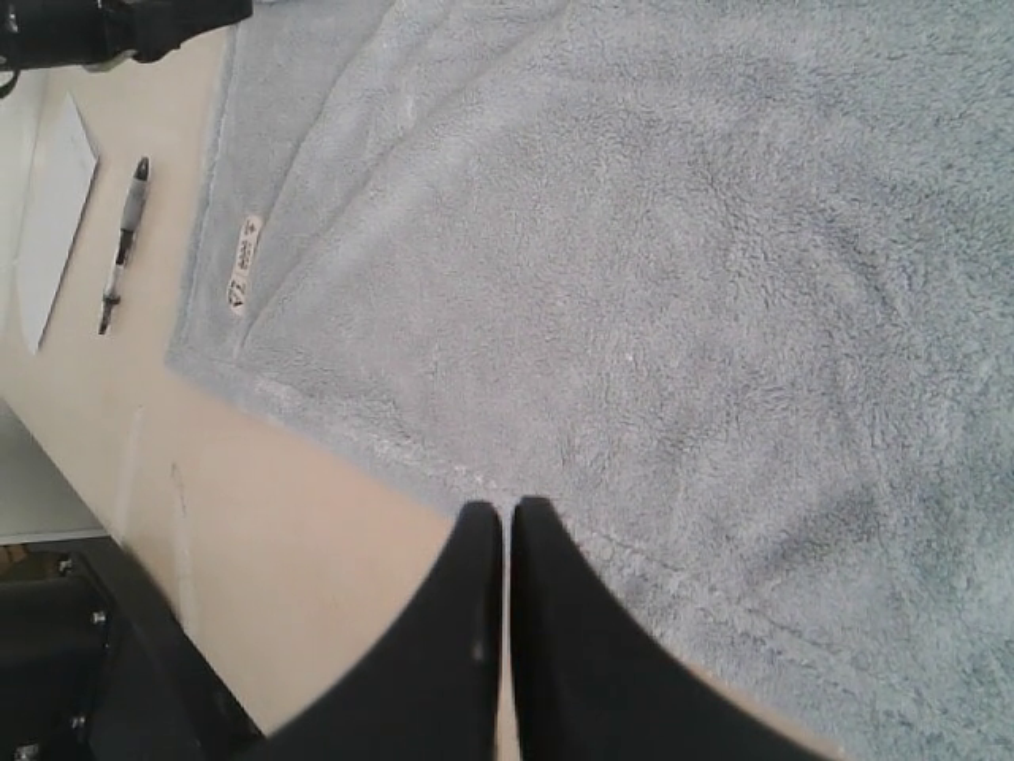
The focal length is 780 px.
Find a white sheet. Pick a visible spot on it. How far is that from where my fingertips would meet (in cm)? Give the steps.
Where the fingertips would meet: at (500, 559), depth ≈ 12.0 cm
White sheet: at (53, 198), depth ≈ 71.8 cm
Forward = object depth - fingertip depth = 71.8 - 12.0 = 59.8 cm
Right of the fingertips ≈ -41.0 cm
Down from the fingertips ≈ -17.1 cm
Distance = √(forward² + right² + down²) = √(59.8² + (-41.0)² + (-17.1)²) = 74.5 cm
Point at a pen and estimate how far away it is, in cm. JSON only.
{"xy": [124, 240], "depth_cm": 57.2}
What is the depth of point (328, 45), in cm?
40.3
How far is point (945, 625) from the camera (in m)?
0.185
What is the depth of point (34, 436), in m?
0.676
